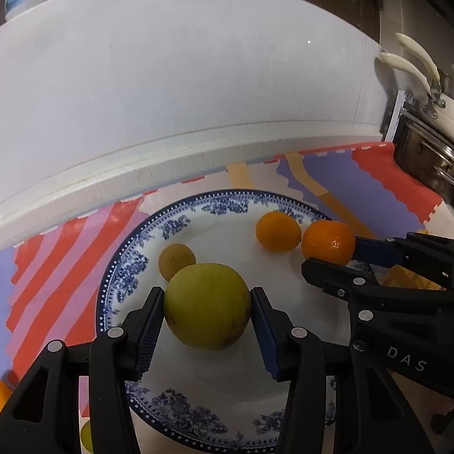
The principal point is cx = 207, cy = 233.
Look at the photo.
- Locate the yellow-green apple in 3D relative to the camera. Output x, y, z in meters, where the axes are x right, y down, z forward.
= (0.000, 0.030, 0.092)
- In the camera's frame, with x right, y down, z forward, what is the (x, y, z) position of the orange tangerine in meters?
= (0.081, 0.002, 0.126)
